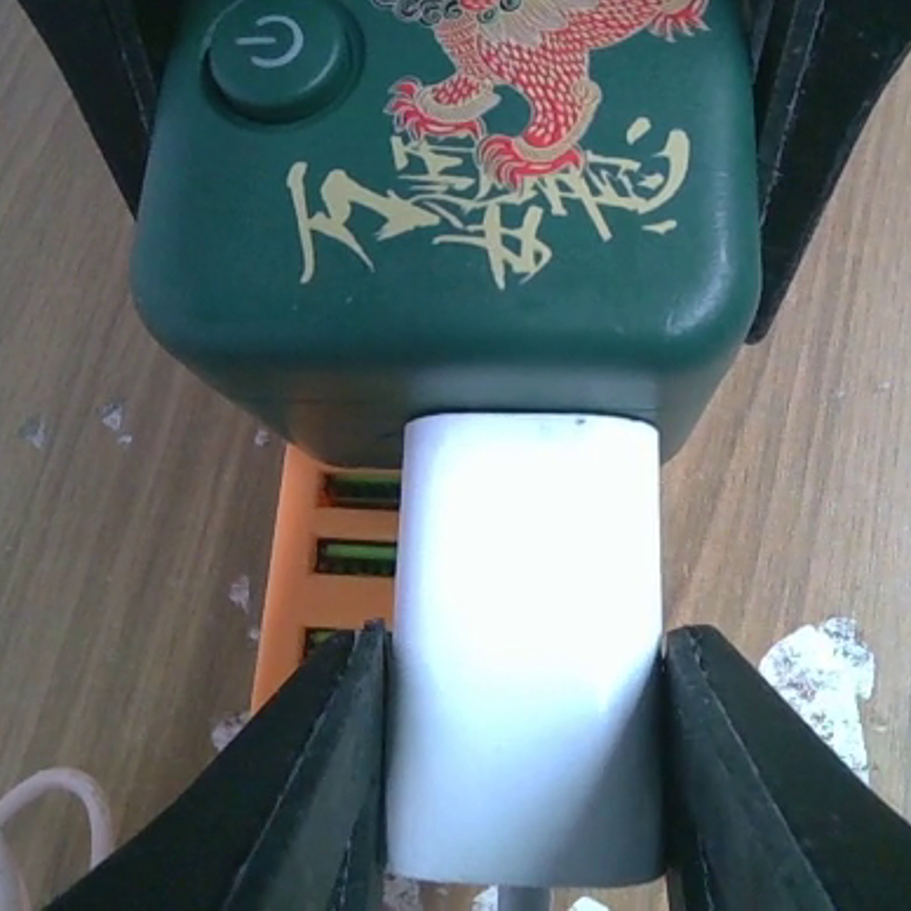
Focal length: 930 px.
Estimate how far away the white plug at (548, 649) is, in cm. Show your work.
Real size ≈ 2.5 cm
Opposite edges: (392, 648), (657, 650)
Apparent size = sqrt((657 - 392)^2 + (650 - 648)^2) = 265 px
Distance from the camera = focal length * real size / apparent size = 930 * 2.5 / 265 = 8.8 cm
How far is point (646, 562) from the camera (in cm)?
8.7
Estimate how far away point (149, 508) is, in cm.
16.6
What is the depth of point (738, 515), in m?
0.16
